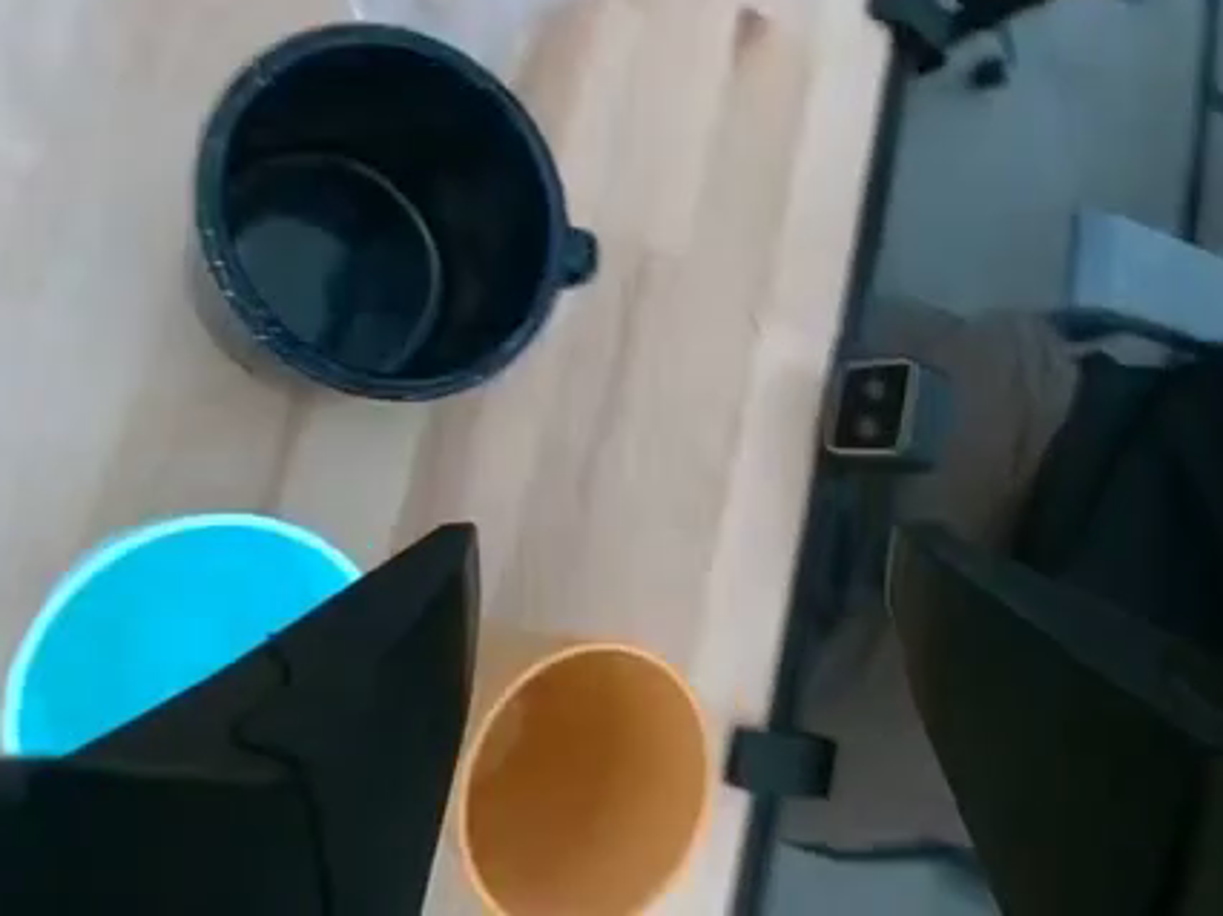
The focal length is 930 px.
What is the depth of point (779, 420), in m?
0.428
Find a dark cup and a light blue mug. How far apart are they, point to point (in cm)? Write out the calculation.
Dark cup: pixel (397, 251), depth ≈ 34.2 cm
Light blue mug: pixel (205, 581), depth ≈ 25.4 cm
Offset in the image plane ≈ 11.0 cm
Depth offset = 34.2 - 25.4 = 8.8 cm
Total distance = √(offset in the image plane² + depth offset²) = √(11.0² + 8.8²) = 14.1 cm
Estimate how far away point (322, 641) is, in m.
0.074
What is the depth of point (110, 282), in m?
0.293
